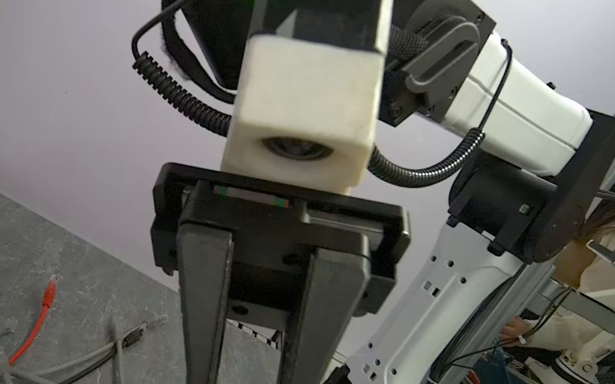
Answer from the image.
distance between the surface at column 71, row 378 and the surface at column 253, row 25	0.47 metres.
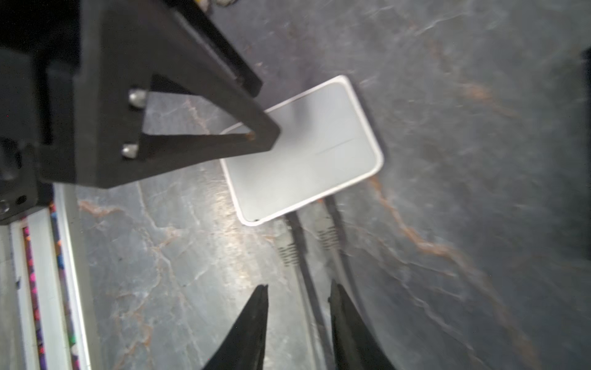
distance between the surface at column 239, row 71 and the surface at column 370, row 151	0.10 metres.
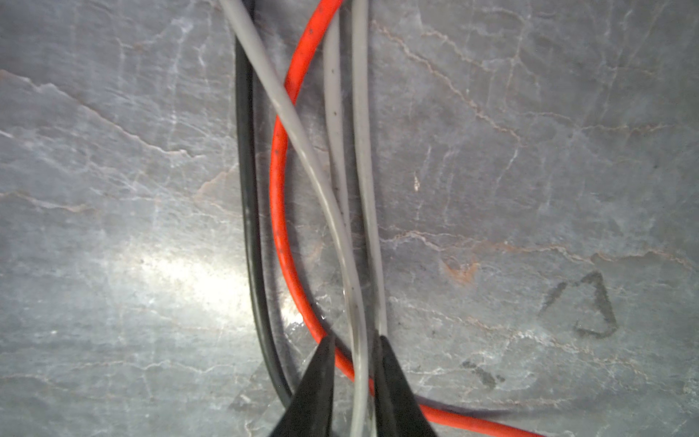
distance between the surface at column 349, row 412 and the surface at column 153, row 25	0.19 metres.
